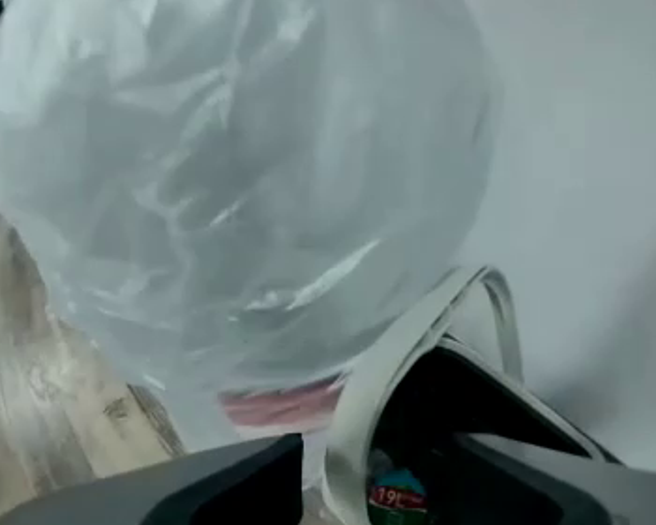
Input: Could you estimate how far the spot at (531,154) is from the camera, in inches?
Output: 8.2 inches
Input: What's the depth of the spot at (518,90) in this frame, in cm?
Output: 19.6 centimetres
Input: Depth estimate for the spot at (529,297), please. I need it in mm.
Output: 250 millimetres
